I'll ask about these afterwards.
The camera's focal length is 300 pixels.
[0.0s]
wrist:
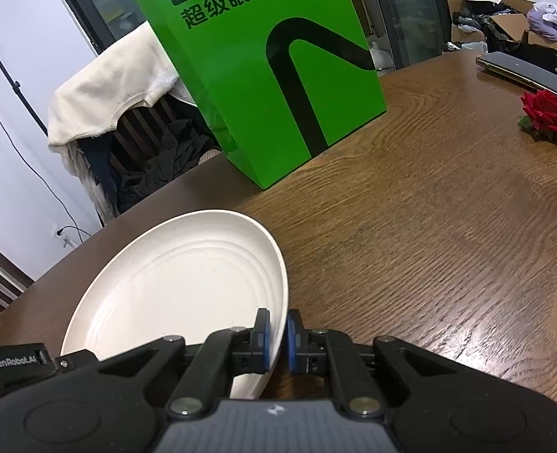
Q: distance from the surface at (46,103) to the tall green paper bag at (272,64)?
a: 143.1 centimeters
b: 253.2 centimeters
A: a: 143.1 centimeters
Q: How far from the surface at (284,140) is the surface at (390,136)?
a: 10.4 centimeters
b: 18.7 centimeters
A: a: 10.4 centimeters
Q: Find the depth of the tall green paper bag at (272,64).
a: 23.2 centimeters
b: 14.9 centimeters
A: a: 23.2 centimeters
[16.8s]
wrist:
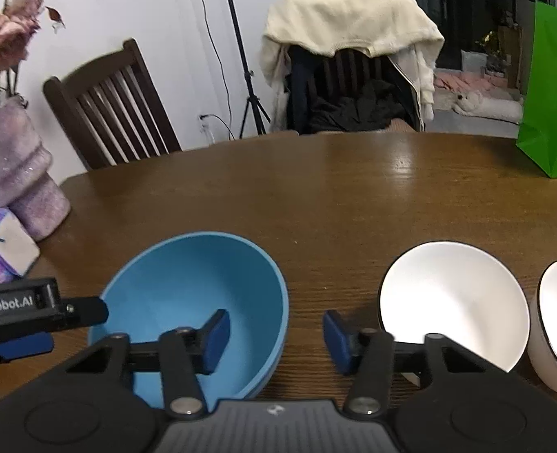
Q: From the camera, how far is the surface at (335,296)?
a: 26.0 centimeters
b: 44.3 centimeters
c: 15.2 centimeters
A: a: 26.0 centimeters
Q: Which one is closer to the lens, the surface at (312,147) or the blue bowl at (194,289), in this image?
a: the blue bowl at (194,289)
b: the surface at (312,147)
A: a: the blue bowl at (194,289)
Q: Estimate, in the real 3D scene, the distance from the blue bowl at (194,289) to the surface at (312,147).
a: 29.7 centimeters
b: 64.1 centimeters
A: a: 29.7 centimeters
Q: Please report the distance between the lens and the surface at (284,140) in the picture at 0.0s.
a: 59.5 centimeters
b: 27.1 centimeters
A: b: 27.1 centimeters
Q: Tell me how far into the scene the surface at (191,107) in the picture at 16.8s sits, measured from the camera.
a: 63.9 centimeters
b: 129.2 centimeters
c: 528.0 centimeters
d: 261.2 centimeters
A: b: 129.2 centimeters
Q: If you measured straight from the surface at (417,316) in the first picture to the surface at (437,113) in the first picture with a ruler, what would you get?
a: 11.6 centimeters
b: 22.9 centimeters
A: b: 22.9 centimeters
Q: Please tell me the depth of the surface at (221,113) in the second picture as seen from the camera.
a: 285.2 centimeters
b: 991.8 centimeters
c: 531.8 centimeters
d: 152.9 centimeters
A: d: 152.9 centimeters
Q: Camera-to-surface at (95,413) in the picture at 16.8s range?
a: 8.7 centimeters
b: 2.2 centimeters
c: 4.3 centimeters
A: c: 4.3 centimeters
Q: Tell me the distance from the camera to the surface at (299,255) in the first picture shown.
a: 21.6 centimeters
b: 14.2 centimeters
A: a: 21.6 centimeters
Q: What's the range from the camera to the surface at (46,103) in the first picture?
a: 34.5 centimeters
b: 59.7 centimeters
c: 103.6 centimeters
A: c: 103.6 centimeters
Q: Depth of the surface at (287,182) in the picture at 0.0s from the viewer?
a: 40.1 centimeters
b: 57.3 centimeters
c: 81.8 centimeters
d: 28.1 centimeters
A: d: 28.1 centimeters
